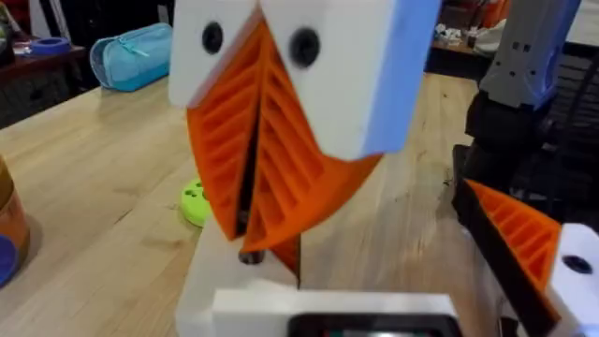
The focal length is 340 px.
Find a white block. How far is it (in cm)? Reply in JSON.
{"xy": [234, 281], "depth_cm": 12.1}
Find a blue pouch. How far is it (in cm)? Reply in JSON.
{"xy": [135, 53], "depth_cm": 70.4}
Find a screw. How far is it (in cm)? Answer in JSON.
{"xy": [251, 255], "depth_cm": 15.6}
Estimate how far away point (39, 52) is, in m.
1.386
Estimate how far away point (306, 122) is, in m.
0.116
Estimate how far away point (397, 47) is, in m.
0.094
